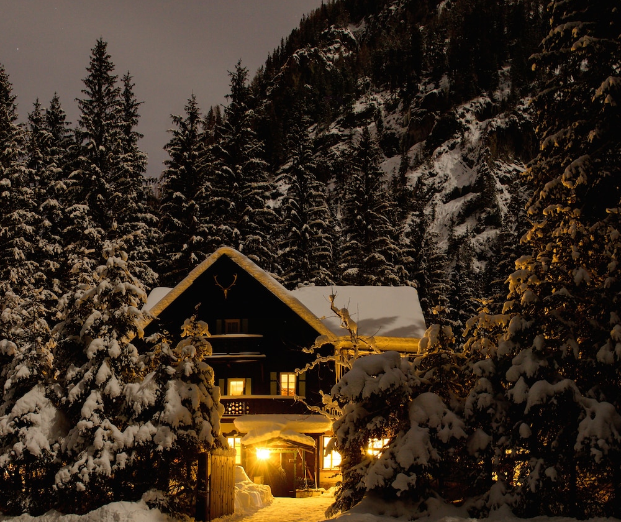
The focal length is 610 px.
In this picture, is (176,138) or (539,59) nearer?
(539,59)

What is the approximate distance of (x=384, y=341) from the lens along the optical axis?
29.0 metres

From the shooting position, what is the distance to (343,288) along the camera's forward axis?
111 feet

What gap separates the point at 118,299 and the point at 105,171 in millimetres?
23376

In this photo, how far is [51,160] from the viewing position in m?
40.1

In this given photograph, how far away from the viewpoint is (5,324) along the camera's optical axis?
62.4ft

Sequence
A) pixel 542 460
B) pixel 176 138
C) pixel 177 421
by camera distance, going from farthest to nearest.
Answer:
pixel 176 138
pixel 177 421
pixel 542 460

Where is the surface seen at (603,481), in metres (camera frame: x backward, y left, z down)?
(-12.41, -5.84, 4.40)

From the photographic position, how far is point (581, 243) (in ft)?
50.0

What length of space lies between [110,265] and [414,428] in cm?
934

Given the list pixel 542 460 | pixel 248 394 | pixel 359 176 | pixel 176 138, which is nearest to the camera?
pixel 542 460

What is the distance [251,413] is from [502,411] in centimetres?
1698

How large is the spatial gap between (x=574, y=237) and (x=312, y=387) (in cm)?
1690

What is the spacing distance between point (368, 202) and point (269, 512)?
32.1 metres

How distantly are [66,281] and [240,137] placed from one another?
16.0 metres

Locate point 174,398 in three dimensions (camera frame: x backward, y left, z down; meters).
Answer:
(-16.13, 3.61, 3.62)

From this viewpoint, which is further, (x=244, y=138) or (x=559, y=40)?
(x=244, y=138)

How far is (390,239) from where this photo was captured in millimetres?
47305

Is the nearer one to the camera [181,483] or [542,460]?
[542,460]

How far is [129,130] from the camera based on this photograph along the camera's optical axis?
142 feet

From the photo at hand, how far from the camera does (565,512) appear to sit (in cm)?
1256

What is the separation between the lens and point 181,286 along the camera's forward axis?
2928cm

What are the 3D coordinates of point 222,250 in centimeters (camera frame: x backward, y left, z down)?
(-2999, 434, -51)
